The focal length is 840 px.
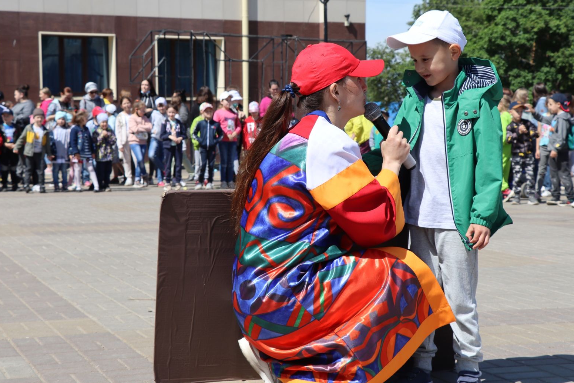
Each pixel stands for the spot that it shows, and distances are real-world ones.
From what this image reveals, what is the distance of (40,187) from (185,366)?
42.7ft

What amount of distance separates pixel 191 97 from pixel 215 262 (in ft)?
52.2

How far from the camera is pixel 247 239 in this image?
3.95 metres

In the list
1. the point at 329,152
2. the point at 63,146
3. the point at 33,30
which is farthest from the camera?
the point at 33,30

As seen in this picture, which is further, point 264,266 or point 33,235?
point 33,235

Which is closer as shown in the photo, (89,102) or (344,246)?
(344,246)

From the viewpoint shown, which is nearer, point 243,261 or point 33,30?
point 243,261

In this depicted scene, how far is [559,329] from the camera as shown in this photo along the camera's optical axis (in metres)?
5.63

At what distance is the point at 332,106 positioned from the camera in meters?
3.99

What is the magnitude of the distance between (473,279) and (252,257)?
3.66 feet

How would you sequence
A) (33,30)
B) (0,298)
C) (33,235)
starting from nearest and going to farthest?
(0,298), (33,235), (33,30)

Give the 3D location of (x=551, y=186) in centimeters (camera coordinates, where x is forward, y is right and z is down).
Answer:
(1488, 471, -9)

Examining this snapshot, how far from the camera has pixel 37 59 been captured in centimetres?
2526

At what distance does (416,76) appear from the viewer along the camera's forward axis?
423 cm

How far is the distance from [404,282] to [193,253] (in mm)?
1106

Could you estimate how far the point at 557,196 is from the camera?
14499 millimetres

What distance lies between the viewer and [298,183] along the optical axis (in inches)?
150

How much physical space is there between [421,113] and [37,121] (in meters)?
13.4

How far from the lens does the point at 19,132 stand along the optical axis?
17.1 meters

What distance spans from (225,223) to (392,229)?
937mm

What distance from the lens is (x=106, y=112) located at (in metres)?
18.2

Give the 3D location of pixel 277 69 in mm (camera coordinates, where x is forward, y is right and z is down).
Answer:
(27897, -322, -4067)

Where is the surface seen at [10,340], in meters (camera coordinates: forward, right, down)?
(5.30, -1.75, 0.94)
